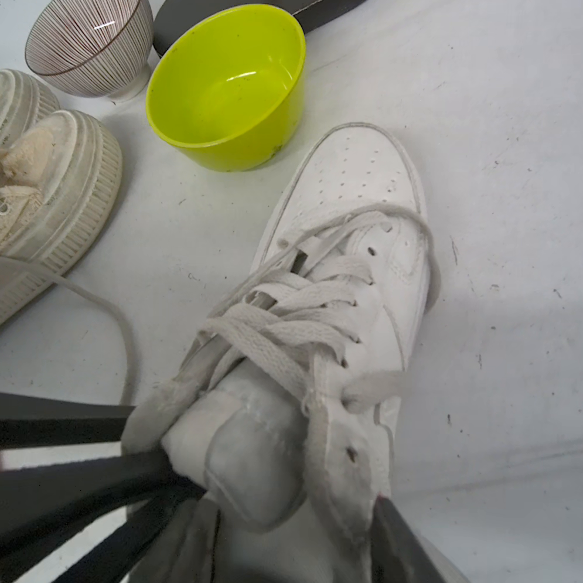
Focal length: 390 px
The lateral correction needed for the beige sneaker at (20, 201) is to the left.
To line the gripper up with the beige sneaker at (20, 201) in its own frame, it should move 188 mm to the left and 21 mm up.
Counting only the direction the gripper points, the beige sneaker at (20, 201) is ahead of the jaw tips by 213 mm.
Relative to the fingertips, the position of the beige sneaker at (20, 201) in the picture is higher.
